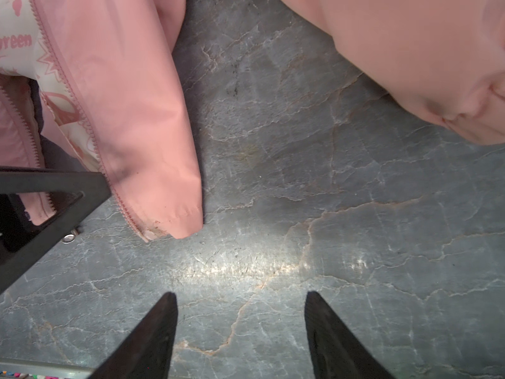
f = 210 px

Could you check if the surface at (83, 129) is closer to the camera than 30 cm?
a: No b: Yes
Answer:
b: Yes
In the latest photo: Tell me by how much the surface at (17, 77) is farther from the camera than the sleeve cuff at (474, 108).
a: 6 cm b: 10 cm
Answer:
b: 10 cm
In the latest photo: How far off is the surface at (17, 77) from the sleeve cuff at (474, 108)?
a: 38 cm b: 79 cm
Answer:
a: 38 cm
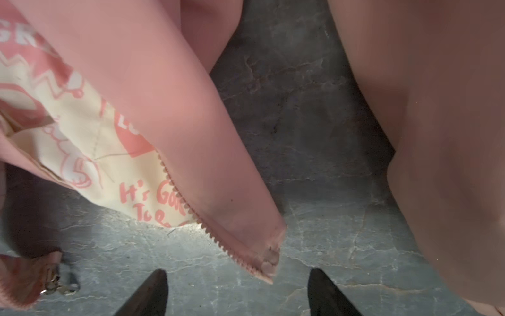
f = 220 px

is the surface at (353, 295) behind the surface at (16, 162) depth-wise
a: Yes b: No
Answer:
a: Yes
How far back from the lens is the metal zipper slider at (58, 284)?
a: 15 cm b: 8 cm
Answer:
a: 15 cm
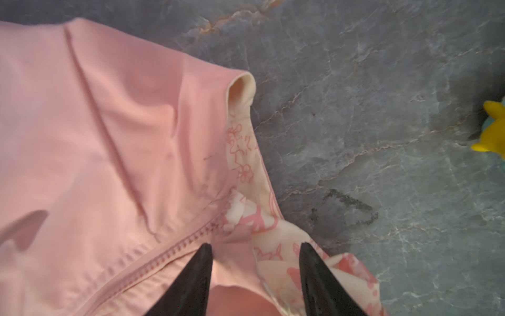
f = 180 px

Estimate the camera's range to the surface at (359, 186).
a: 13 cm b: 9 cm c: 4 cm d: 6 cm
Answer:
a: 13 cm
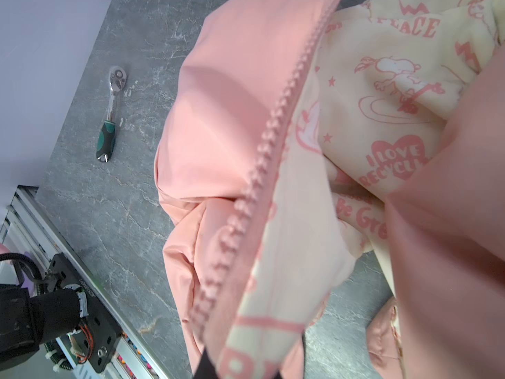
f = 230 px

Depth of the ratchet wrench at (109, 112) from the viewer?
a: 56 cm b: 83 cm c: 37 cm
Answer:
c: 37 cm
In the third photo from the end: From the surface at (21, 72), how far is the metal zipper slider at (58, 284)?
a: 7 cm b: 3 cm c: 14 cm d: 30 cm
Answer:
c: 14 cm
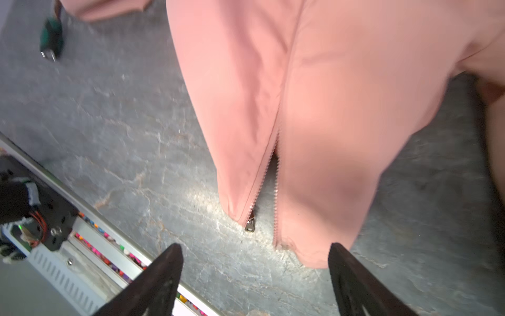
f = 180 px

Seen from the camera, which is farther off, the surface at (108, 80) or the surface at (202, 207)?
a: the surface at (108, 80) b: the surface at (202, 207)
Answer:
a: the surface at (108, 80)
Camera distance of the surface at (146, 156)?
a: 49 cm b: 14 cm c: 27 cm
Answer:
c: 27 cm
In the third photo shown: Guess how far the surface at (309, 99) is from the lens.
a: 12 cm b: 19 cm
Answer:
a: 12 cm
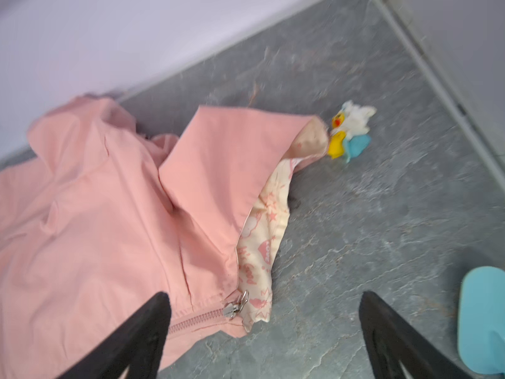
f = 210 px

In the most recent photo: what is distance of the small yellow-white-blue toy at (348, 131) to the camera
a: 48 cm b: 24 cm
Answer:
b: 24 cm
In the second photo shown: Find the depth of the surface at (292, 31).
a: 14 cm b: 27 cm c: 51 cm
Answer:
a: 14 cm
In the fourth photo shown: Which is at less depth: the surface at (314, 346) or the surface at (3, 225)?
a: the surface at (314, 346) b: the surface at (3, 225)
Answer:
a: the surface at (314, 346)
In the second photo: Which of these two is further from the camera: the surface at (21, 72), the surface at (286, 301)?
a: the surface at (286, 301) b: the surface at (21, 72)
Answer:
a: the surface at (286, 301)
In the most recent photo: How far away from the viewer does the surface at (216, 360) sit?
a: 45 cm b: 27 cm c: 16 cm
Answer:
b: 27 cm
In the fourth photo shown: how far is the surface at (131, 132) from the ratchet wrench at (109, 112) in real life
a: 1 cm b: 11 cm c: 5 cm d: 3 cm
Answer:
c: 5 cm
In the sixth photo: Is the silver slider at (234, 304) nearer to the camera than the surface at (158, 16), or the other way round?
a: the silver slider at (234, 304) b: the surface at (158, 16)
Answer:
a: the silver slider at (234, 304)
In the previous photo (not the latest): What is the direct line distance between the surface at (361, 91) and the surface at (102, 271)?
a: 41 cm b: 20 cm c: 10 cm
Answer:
a: 41 cm
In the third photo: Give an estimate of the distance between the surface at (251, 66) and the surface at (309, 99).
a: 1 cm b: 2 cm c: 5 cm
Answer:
c: 5 cm
